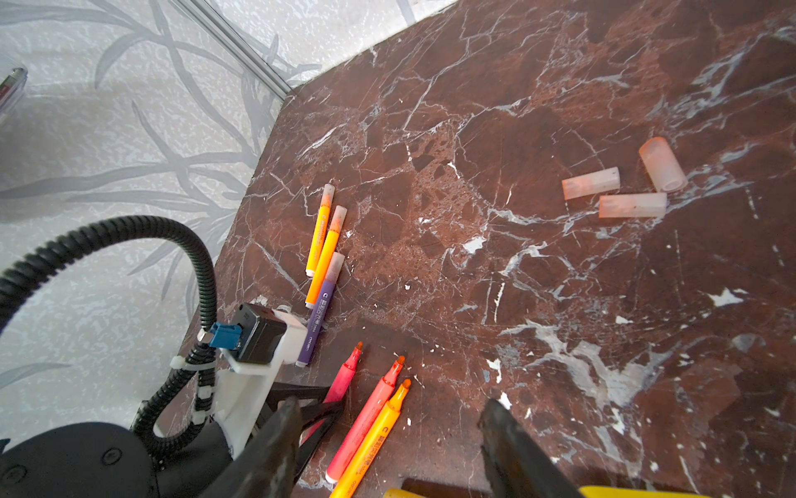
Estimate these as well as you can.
- Where does the orange pen near (336, 225) sit, left or right, with respect to the gripper?
- Left, judging by the image.
- Where does the pale pinkish pen cap near (659, 159) sit, left or right, with respect to the gripper?
- Right, judging by the image.
- Where does the purple pen near (330, 281) sit, left or right, with respect to the gripper?
- Left, judging by the image.
